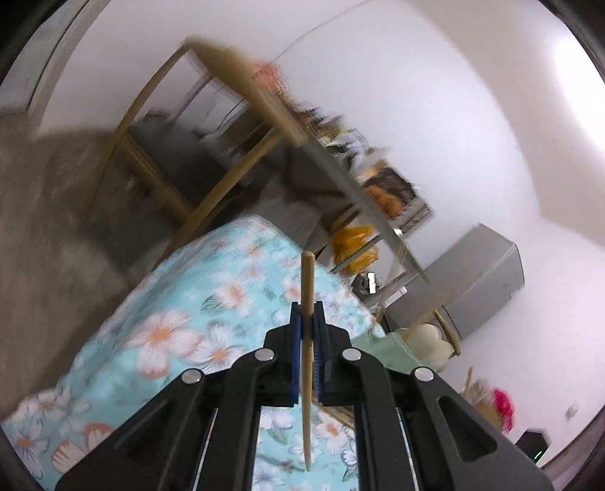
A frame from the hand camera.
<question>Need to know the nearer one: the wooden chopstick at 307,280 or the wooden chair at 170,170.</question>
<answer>wooden chopstick</answer>
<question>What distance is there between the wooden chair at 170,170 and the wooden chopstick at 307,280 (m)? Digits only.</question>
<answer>0.546</answer>
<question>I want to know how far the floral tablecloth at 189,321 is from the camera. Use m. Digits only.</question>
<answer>0.199</answer>
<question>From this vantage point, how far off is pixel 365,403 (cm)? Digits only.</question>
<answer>5.4</answer>
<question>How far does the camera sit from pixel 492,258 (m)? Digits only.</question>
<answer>1.487</answer>
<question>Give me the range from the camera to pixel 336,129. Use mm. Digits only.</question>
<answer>1446</answer>
